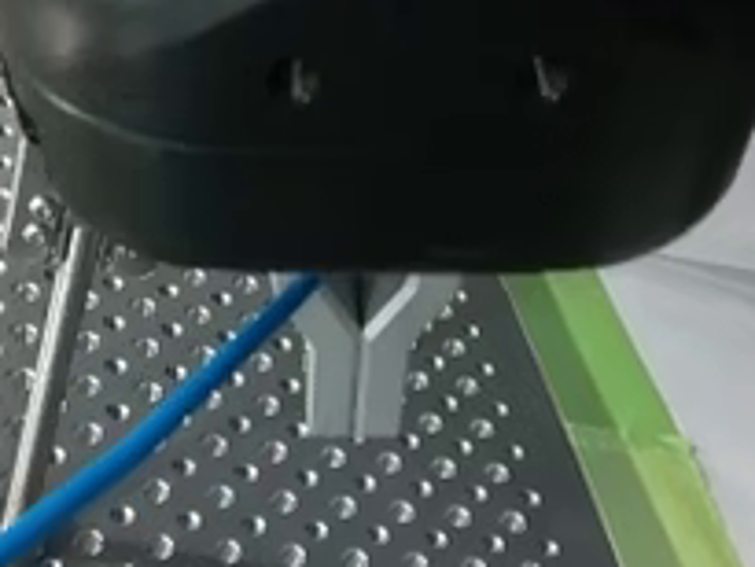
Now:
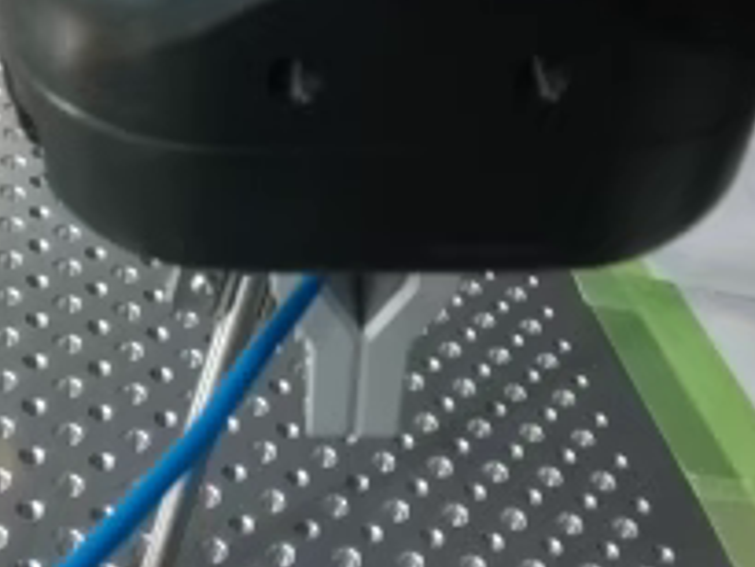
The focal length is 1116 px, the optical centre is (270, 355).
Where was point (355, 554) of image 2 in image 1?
[229, 491]
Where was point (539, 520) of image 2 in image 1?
[414, 464]
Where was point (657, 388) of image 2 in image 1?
[549, 340]
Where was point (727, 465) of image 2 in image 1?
[606, 416]
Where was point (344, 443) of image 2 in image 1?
[231, 386]
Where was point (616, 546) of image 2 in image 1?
[486, 490]
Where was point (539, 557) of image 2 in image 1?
[409, 498]
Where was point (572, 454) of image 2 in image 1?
[455, 402]
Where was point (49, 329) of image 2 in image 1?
out of view
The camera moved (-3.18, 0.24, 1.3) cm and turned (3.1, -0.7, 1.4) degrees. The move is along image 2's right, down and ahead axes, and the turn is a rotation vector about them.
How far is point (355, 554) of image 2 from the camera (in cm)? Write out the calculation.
Match in image 1: (229, 491)
Lens distortion: small
With the camera's turn undone = (229, 491) rotated by (-3.1, 0.7, -1.4) degrees = (246, 553)
Shift in x = 246 - 355 = -109 px
Pixels from centre = 246 - 270 = -24 px
Depth = (focal length · move right - pixels from centre · move ahead) / shift = (1116 · (-3.18) - (-24) · 1.3) / (-109) = (-3548.88 - (-31.2)) / (-109) = -3517.68 / (-109) = 32.3 cm
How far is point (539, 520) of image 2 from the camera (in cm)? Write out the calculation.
Match in image 1: (414, 464)
Lens distortion: small
With the camera's turn undone = (414, 464) rotated by (-3.1, 0.7, -1.4) degrees = (432, 522)
Shift in x = 432 - 539 = -107 px
Pixels from centre = 432 - 270 = 162 px
Depth = (focal length · move right - pixels from centre · move ahead) / shift = (1116 · (-3.18) - 162 · 1.3) / (-107) = (-3548.88 - 210.6) / (-107) = -3759.48 / (-107) = 35.1 cm
